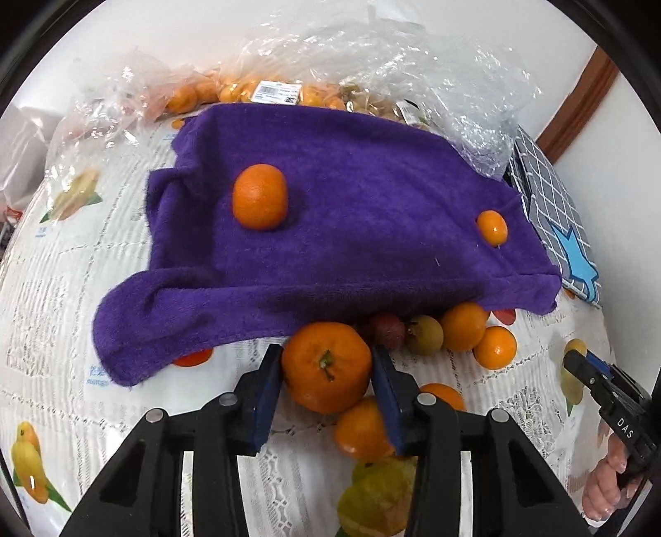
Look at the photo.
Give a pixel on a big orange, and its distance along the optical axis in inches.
(326,367), 3.9 in
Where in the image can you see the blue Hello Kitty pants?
I can't see the blue Hello Kitty pants here.
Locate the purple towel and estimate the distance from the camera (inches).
(351,215), 7.3 in
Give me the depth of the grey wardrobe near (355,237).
This image doesn't seem to have a grey wardrobe in it.
